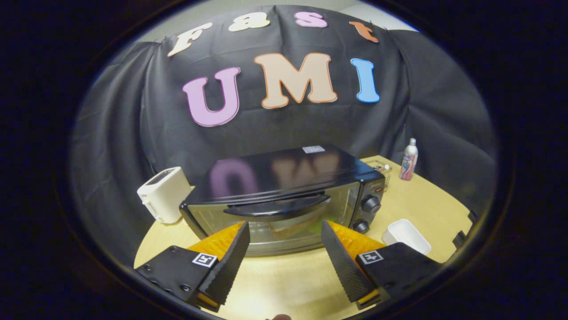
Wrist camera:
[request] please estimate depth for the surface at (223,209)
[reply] 180 mm.
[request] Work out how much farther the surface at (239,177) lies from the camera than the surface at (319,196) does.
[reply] 66 mm.
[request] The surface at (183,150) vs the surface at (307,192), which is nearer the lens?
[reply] The surface at (307,192).
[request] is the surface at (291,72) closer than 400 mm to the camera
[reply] No.
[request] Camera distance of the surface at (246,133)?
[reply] 640 mm.
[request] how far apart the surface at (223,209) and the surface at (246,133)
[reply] 529 mm.
